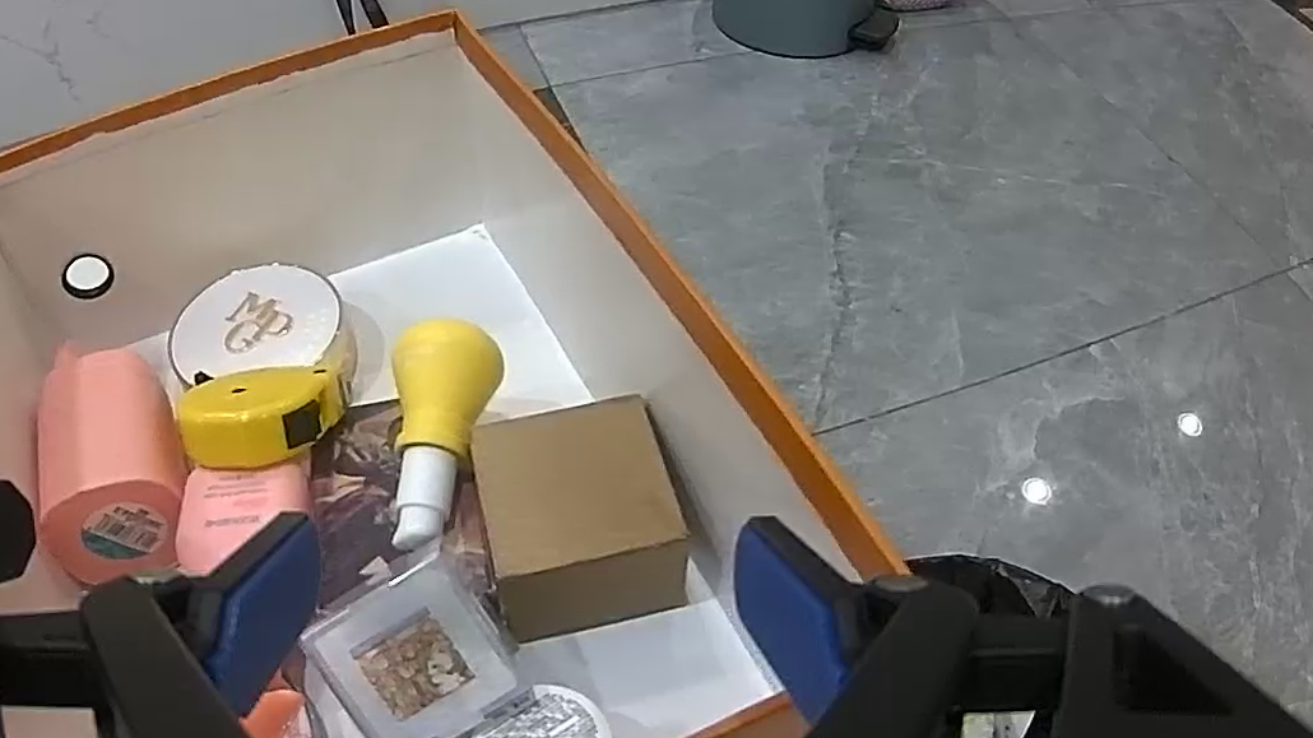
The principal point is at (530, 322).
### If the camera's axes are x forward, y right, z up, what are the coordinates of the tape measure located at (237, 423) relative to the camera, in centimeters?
(29.6, -9.5, -3.7)

